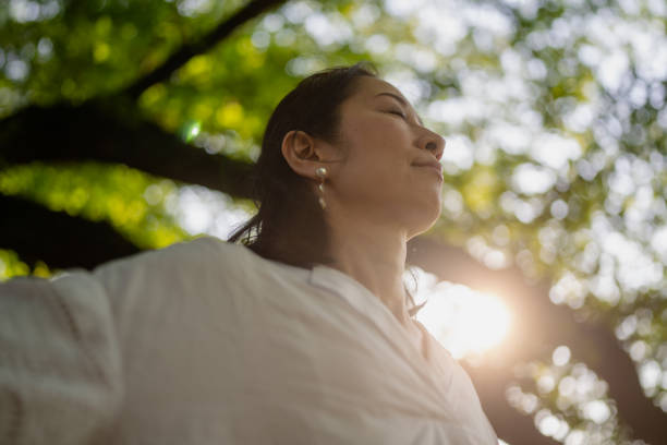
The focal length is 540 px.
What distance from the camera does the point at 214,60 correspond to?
21.8 ft

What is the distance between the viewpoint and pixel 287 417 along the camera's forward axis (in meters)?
1.06

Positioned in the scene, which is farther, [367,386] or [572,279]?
[572,279]

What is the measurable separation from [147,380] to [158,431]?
92 millimetres

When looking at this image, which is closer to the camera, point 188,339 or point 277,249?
point 188,339

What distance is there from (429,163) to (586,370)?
545 cm

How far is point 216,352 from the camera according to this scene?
3.52 ft

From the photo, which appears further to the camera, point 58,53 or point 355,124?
point 58,53

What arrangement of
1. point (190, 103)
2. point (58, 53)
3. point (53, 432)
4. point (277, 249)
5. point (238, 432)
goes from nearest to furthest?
point (53, 432) < point (238, 432) < point (277, 249) < point (58, 53) < point (190, 103)

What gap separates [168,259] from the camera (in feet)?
3.85

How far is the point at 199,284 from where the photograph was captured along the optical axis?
3.79ft

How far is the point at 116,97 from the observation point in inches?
233

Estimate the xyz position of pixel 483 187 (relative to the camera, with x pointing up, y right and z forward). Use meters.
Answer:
(0.49, 2.08, 7.42)

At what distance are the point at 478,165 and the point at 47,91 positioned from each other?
214 inches

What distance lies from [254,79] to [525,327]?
4.43 metres

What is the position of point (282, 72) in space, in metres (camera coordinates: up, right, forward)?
(1.94, -0.66, 6.95)

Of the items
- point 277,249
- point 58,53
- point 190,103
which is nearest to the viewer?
point 277,249

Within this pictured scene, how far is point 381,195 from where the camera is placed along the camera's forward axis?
1.66 m

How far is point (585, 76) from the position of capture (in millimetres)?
6473

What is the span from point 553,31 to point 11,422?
6.76 meters

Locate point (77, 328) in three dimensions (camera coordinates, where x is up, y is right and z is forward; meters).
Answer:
(-0.18, -0.44, 0.93)

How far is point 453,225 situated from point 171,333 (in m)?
6.73

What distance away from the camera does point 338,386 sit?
1136 millimetres
